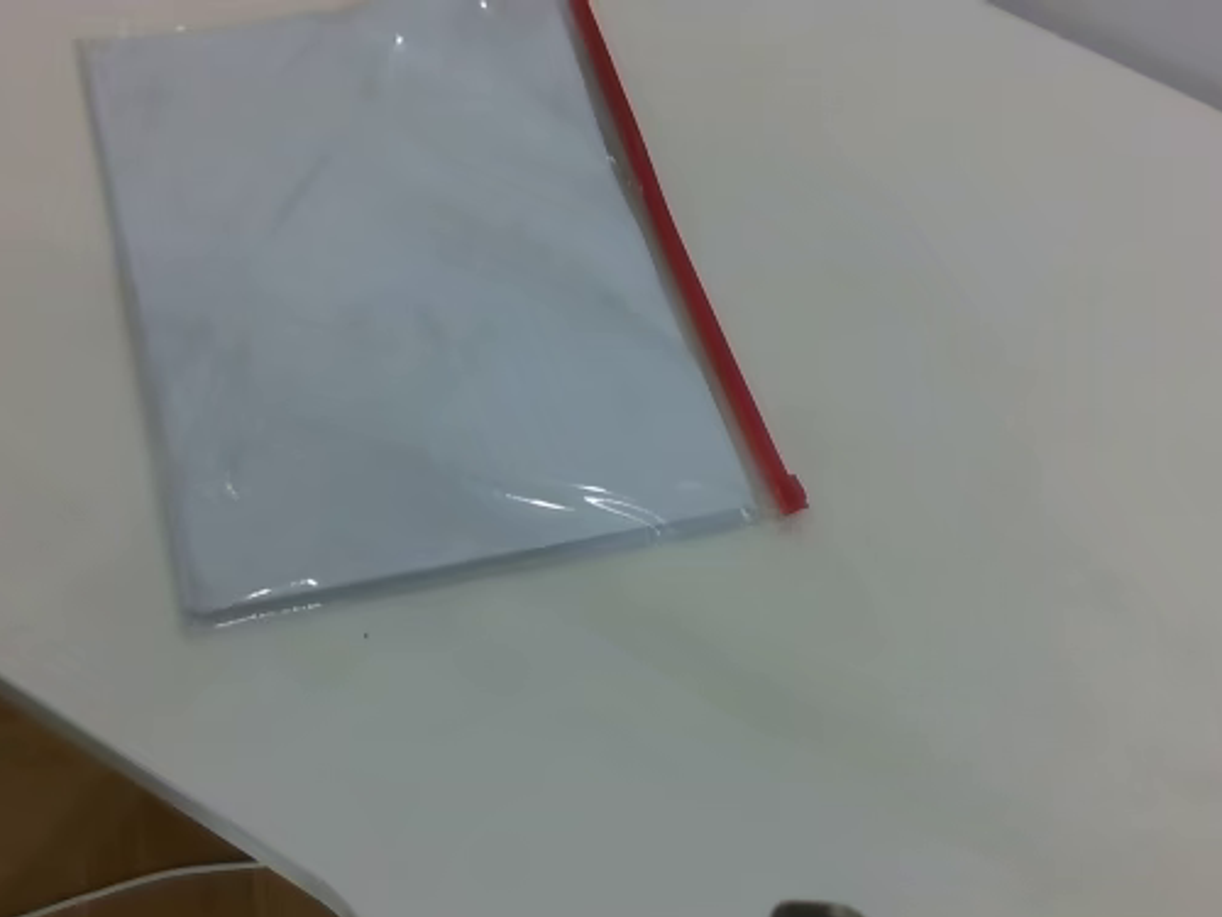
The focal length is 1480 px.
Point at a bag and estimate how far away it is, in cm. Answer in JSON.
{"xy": [411, 292], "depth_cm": 61.6}
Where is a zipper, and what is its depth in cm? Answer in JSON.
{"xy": [690, 289], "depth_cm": 63.1}
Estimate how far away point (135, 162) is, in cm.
63.8
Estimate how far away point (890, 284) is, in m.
0.646
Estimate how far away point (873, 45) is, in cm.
72.8
